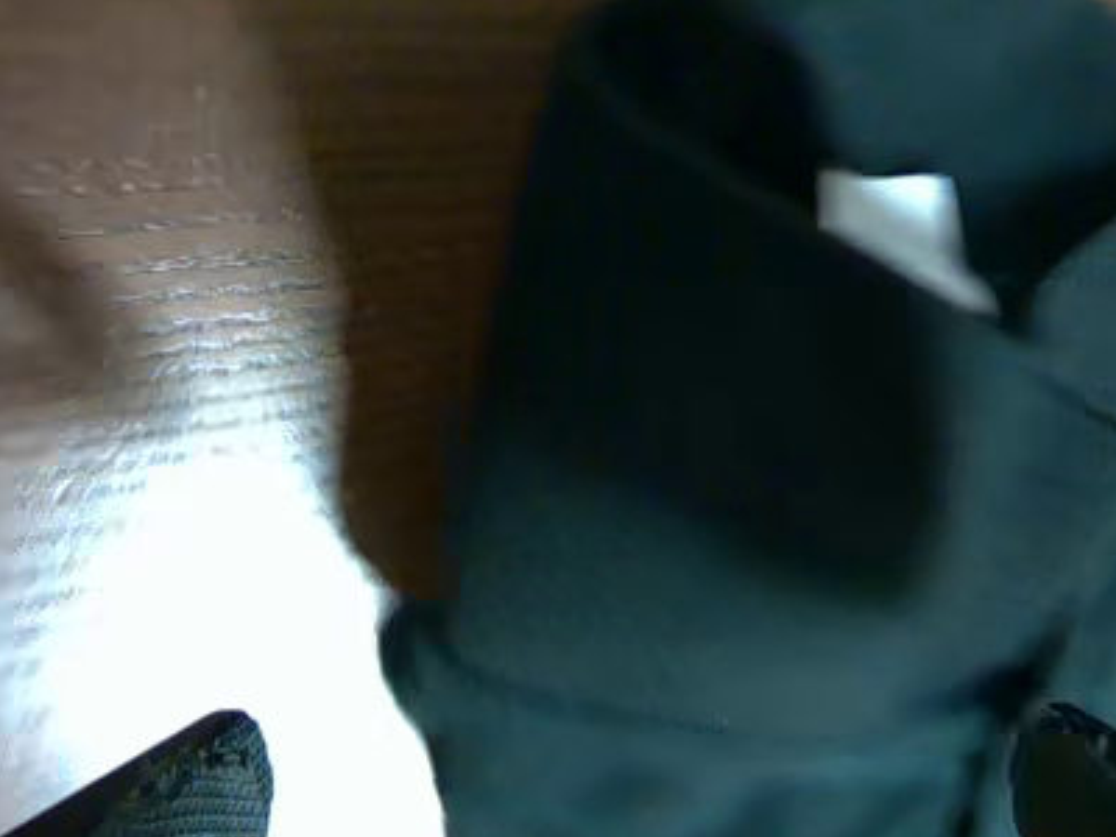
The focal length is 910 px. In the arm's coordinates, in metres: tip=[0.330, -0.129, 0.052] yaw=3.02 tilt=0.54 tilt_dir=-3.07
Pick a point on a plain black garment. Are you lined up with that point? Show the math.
Plain black garment: at (648, 659)
Going straight down, the gripper lands at: (506, 598)
Error right in the image ≈ 0.017 m
Error up in the image ≈ -0.010 m
Image right, in the arm's axes = (cos(yaw), sin(yaw)) = (cos(3.02), sin(3.02)) = (-0.993, 0.121)
Image up, in the arm's axes = (-sin(yaw), cos(yaw)) = (-0.121, -0.993)
Move = error right × image right + error up × image up = 0.017 × (-0.993, 0.121) + (-0.010) × (-0.121, -0.993) = (-0.016, 0.012) m
Target = tip + move = (0.330, -0.129) + (-0.016, 0.012) = (0.314, -0.117) m
Distance to move = √((-0.016)² + 0.012²) = 0.02000 m
Lined up (within 0.02 m)? 0.02000 ≥ 0.02, so no
